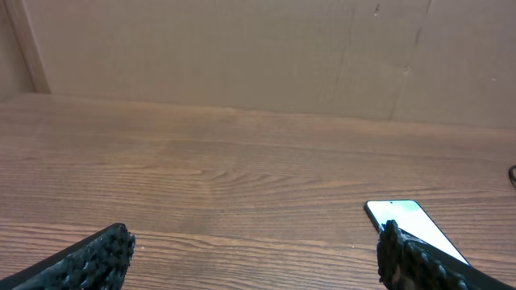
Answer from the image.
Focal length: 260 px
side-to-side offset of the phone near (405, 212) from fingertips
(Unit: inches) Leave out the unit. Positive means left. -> -7.6
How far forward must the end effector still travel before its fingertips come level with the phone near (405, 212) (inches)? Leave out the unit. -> 7.7
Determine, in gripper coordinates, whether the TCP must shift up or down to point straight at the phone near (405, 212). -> down
